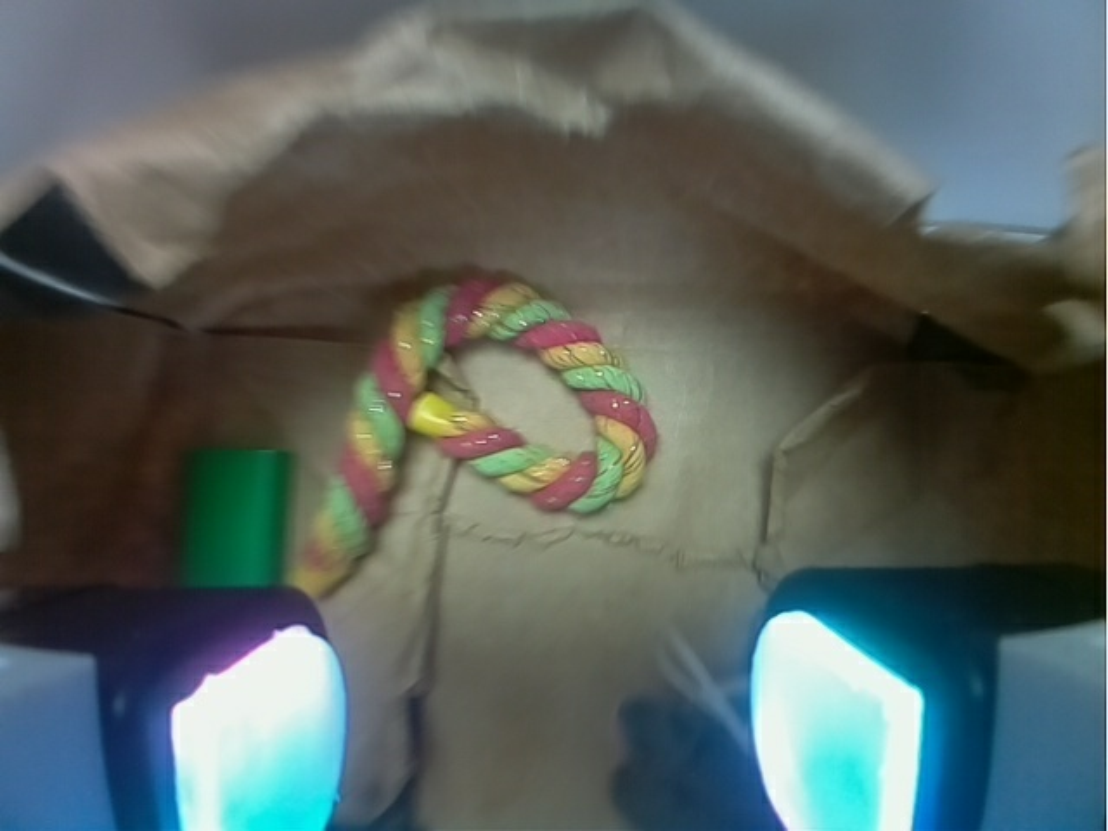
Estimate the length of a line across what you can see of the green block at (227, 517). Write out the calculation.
Actual size ~ 3.4 cm
Edges: (184, 515), (286, 521)
Apparent size = sqrt((286 - 184)**2 + (521 - 515)**2) = 102 px
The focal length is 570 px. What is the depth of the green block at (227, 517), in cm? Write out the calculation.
Distance = focal length * actual size / apparent size = 570 * 3.4 / 102 = 19.0 cm
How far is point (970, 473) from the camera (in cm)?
15.8
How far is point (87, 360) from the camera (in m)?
0.152
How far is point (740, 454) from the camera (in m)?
0.177
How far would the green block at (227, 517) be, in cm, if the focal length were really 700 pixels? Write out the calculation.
Distance = focal length * actual size / apparent size = 700 * 3.4 / 102 = 23.3 cm
